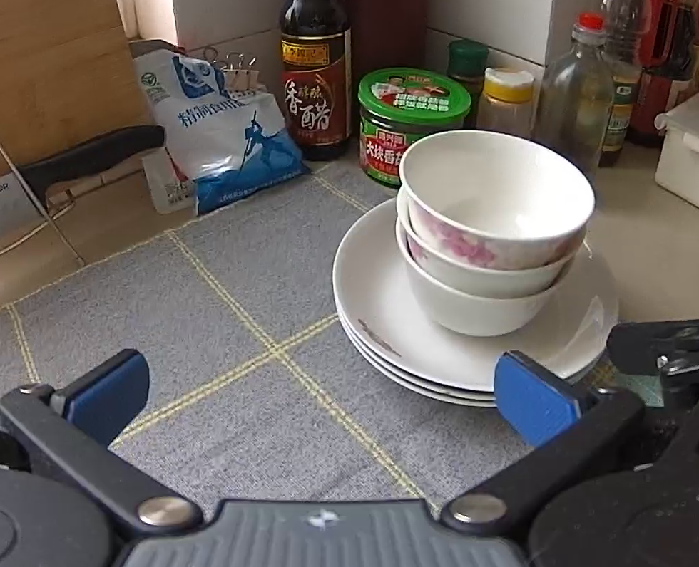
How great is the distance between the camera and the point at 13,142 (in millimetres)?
338

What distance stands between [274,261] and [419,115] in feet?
0.559

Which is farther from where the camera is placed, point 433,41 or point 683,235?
point 433,41

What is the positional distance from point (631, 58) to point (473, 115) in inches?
6.95

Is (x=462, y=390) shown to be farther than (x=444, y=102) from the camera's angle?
No

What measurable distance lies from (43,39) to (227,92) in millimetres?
176

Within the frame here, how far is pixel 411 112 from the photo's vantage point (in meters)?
0.426

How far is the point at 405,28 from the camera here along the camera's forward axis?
491 mm

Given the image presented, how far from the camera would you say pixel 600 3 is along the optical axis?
437 millimetres

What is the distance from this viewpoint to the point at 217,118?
0.433 metres

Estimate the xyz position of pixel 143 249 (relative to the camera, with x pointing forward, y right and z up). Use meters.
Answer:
(0.404, -0.165, 0.025)

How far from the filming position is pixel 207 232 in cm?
42.1

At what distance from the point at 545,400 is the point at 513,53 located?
17.72 inches

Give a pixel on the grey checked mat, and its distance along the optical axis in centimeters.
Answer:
(200, 313), 35.7 centimeters

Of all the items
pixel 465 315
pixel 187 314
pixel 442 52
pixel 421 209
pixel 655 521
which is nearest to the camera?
pixel 655 521

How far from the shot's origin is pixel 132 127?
1.282ft

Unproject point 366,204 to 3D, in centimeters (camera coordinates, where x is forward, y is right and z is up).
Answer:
(45.3, 1.5, 6.8)

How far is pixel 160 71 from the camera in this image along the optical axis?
41.5 centimetres
